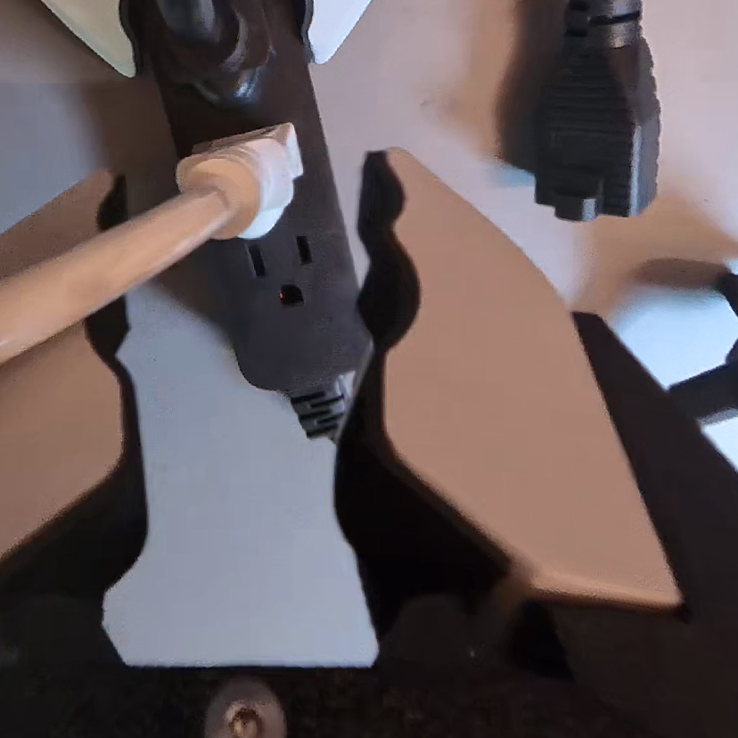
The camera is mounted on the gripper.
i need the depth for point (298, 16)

~0.159 meters

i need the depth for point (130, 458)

~0.074 meters

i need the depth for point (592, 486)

~0.078 meters

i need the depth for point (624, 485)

~0.078 meters

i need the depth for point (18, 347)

~0.075 meters

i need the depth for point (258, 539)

~0.263 meters

